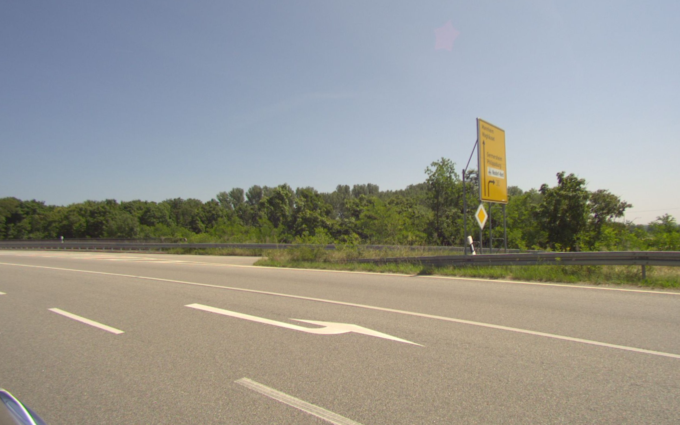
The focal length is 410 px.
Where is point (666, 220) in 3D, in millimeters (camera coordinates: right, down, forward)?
(16804, 385, 20251)

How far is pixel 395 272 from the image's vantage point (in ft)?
39.0

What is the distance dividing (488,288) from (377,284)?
2.52 m

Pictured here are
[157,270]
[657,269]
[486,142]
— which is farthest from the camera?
[157,270]

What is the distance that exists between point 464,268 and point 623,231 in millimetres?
12677

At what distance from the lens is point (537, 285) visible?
28.9ft

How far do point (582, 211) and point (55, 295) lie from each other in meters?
21.9

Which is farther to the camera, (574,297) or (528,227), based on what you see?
(528,227)

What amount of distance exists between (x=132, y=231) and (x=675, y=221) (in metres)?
76.7

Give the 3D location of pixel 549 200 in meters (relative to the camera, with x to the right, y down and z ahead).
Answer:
(11.88, -0.65, 22.58)

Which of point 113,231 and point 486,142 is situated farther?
point 113,231

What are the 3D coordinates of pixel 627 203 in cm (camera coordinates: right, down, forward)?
(1677, -49, 2305)

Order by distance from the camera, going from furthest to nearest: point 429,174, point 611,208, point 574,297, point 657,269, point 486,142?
1. point 429,174
2. point 611,208
3. point 486,142
4. point 657,269
5. point 574,297

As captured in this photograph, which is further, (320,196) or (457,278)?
(320,196)

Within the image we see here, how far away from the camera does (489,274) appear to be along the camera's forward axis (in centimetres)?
1020

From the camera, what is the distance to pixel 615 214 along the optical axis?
22.7 meters

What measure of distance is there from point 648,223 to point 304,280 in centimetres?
1901

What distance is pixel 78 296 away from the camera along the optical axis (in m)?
9.15

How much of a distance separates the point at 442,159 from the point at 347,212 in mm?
7439

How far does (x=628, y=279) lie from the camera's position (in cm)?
855

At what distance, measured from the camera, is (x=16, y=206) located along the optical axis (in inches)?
3209

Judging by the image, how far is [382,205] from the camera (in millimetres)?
26032

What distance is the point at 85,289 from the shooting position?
1003cm
